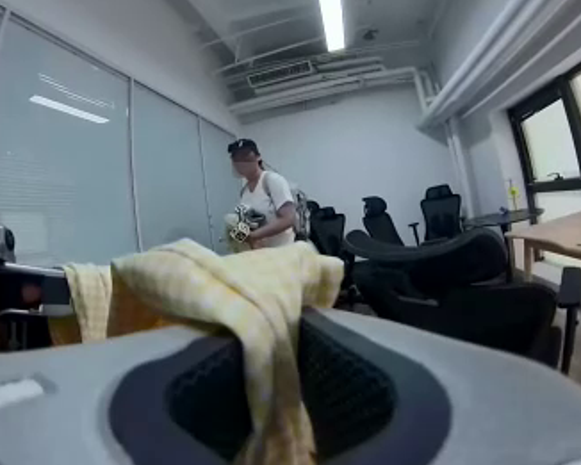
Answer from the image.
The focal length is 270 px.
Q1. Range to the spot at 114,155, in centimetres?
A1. Its depth is about 184.0 centimetres.

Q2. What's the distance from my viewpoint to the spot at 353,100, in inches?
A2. 156.3 inches from the camera.

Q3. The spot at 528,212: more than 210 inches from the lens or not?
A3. nope

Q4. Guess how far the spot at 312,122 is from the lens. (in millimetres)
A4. Roughly 4141 millimetres from the viewpoint.

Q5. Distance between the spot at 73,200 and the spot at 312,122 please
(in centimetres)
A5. Somewhere around 359.8 centimetres.

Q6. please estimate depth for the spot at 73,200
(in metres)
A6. I'd say 1.504 metres.

